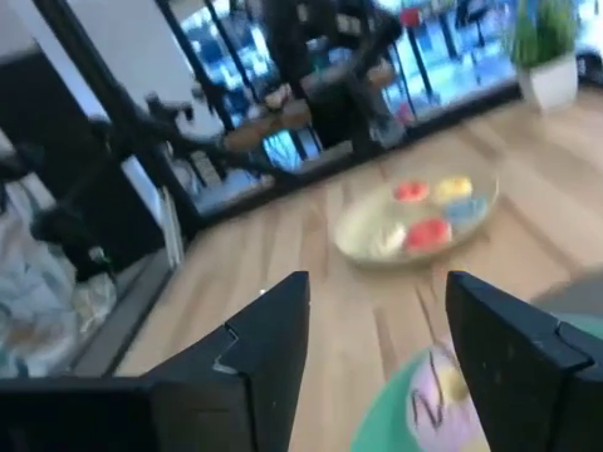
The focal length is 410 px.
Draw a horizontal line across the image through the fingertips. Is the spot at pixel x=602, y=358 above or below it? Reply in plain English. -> In the image, the spot at pixel x=602, y=358 is below the fingertips.
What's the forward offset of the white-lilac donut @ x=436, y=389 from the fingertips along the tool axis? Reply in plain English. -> 9.0 centimeters ahead.
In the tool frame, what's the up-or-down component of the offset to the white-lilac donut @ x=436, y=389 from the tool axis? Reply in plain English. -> It's 11.4 centimeters down.
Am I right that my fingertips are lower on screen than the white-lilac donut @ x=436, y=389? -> No.
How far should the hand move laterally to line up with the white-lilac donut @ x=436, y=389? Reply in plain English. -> Probably 4.0 centimeters right.
